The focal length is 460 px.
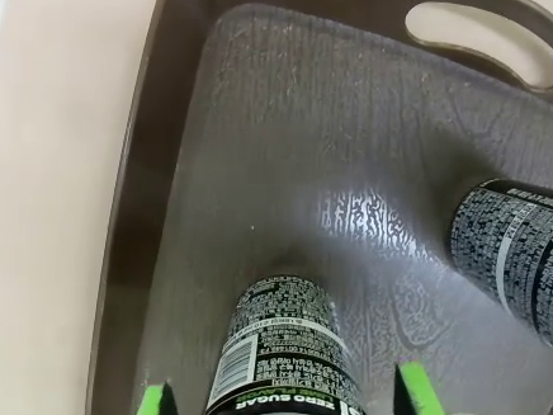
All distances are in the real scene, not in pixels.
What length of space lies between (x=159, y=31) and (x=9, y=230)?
12.9 cm

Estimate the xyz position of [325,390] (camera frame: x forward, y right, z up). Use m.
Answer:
(0.111, 0.013, -0.046)

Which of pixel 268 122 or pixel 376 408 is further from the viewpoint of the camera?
pixel 376 408

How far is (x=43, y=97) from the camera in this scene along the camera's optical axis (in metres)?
0.200

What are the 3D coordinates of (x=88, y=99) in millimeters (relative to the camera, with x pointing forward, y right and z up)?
(201, -88, 52)

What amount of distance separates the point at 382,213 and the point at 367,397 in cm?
9.8

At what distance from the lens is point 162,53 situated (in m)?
0.178

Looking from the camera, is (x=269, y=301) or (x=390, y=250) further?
(x=390, y=250)

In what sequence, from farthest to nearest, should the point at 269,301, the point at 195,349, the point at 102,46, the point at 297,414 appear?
the point at 195,349
the point at 102,46
the point at 269,301
the point at 297,414

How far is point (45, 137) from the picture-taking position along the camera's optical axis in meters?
0.204

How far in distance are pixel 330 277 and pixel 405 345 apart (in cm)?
5.5

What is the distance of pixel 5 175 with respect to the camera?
0.206 meters

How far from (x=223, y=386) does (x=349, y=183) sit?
11.6cm

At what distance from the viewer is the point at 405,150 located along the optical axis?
204 millimetres

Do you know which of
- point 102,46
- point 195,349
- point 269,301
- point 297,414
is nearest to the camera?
point 297,414

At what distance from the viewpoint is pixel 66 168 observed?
206 mm

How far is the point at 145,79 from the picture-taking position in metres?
0.175

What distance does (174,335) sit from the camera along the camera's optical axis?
21.7cm

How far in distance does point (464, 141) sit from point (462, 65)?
0.118ft

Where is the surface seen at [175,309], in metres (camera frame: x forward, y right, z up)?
(0.215, -0.049, -0.049)

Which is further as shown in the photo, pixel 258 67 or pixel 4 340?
pixel 4 340

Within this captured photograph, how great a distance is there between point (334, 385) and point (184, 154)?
0.415 ft

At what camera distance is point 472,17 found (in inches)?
7.70
